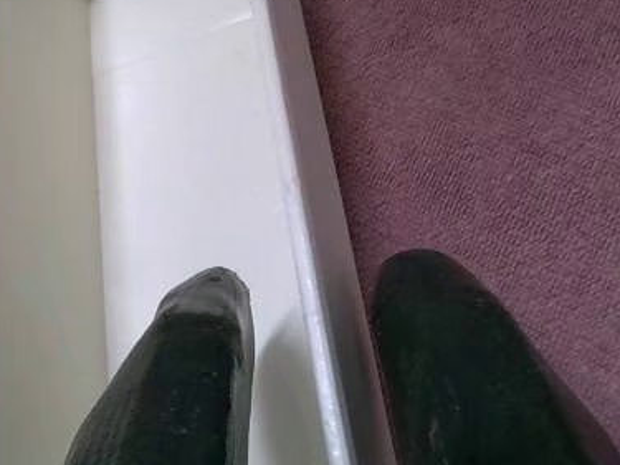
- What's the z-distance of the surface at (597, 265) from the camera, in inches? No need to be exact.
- roughly 5 inches
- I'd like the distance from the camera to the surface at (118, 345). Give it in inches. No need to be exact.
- roughly 6 inches
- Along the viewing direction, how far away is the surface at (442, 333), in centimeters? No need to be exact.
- roughly 8 centimeters
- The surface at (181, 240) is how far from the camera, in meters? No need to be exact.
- roughly 0.14 meters
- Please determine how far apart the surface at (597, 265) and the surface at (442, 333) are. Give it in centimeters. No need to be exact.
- roughly 6 centimeters
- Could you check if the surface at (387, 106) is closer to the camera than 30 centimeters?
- yep
